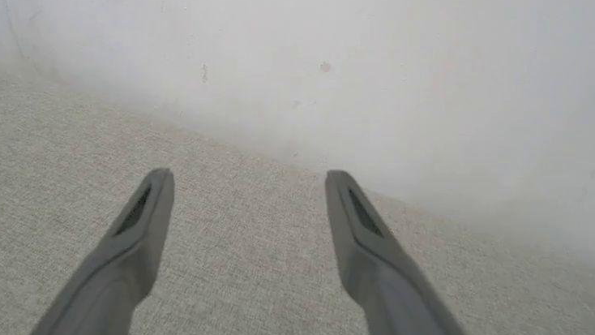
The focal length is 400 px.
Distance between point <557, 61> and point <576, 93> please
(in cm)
3.4 centimeters
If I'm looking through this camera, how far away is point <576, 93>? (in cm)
35.2 centimeters
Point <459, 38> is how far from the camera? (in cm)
34.6 centimeters
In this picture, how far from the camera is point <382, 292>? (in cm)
7.6 centimeters
